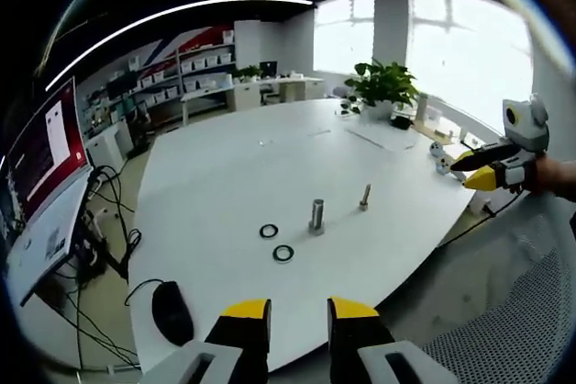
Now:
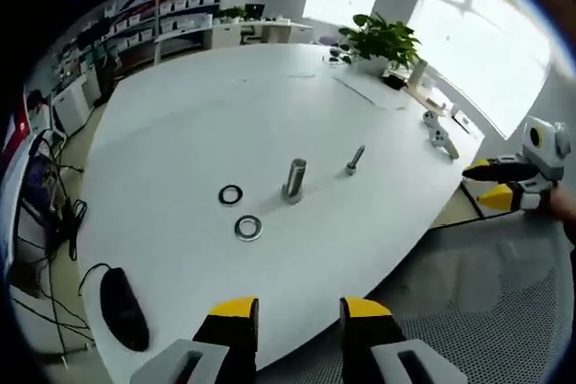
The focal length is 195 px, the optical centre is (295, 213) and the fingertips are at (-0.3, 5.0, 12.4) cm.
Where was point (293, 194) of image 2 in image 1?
[318, 227]
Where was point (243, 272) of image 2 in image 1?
[278, 286]
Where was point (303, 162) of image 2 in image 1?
[321, 201]
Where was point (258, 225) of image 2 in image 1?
[291, 251]
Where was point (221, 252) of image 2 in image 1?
[261, 272]
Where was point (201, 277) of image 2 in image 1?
[244, 290]
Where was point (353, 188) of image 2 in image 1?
[367, 222]
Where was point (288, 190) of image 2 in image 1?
[313, 224]
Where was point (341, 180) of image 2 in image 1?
[357, 216]
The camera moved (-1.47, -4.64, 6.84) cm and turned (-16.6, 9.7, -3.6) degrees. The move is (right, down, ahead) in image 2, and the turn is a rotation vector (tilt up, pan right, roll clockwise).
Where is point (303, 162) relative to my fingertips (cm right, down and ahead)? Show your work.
Same point in image 1: (321, 201)
Lens distortion: small
Corrected for the turn = (321, 201) rotated by (16.6, -9.7, 3.6) degrees = (291, 143)
Disparity in y = 143 - 162 = -19 px
Pixels from centre = 143 - 213 = -70 px
Depth = (focal length × move down - pixels from centre × move ahead) / disparity = (195 × (-4.64) - (-70) × 6.84) / (-19) = (-904.8 - (-478.8)) / (-19) = -426 / (-19) = 22.4 cm
Right of the camera ≈ 0.9 cm
Down from the camera ≈ -6.1 cm
From the fingertips = (right, down, depth) - fingertips = (0.9, -6.1, 22.4) - (-0.3, 5.0, 12.4) = (1.2, -11.1, 10.0) cm
Between the fingers? no
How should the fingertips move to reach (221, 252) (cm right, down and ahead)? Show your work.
Same point in image 1: (261, 272)
Lens distortion: small
Corrected for the turn = (261, 272) rotated by (16.6, -9.7, 3.6) degrees = (226, 212)
Disparity in y = 212 - 252 = -40 px
Pixels from centre = 212 - 213 = -1 px
Depth = (focal length × move down - pixels from centre × move ahead) / disparity = (195 × (-4.64) - (-1) × 6.84) / (-40) = (-904.8 - (-6.84)) / (-40) = -897.96 / (-40) = 22.4 cm
Right of the camera ≈ -9.1 cm
Down from the camera ≈ 4.7 cm
From the fingertips = (right, down, depth) - fingertips = (-9.1, 4.7, 22.4) - (-0.3, 5.0, 12.4) = (-8.8, -0.3, 10.0) cm
Between the fingers? no
